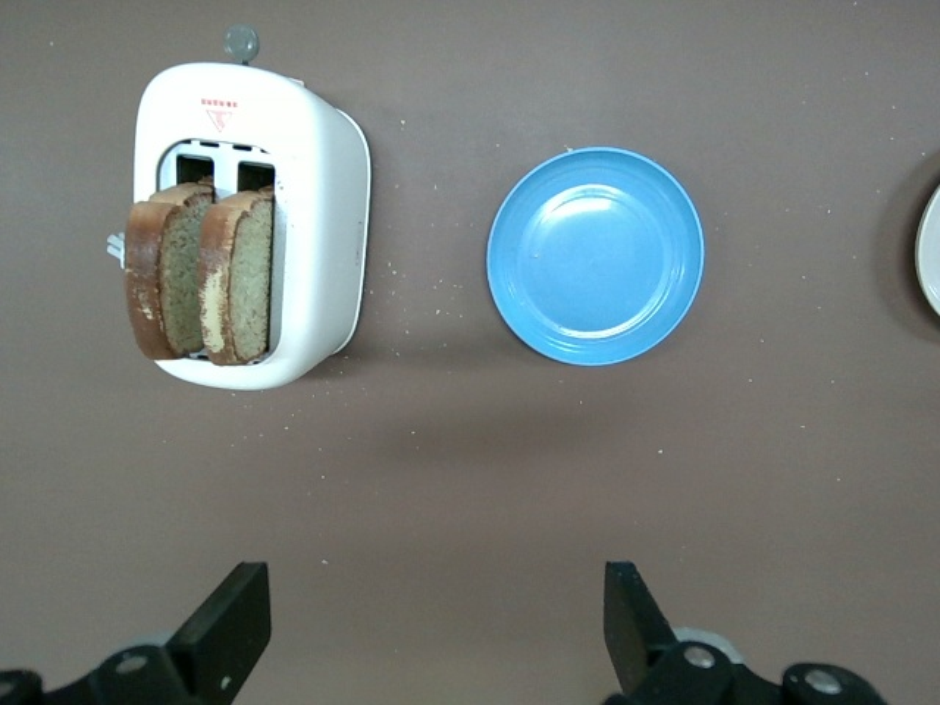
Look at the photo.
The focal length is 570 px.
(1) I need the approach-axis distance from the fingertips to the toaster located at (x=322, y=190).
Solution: That'd be 23.9 cm.
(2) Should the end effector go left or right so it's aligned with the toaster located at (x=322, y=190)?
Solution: My answer: left.
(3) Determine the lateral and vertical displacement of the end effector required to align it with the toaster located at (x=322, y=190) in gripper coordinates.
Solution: It's 9.5 cm to the left and 15.8 cm up.
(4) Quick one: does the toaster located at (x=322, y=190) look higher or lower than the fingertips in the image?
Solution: The toaster located at (x=322, y=190) is higher in the image.
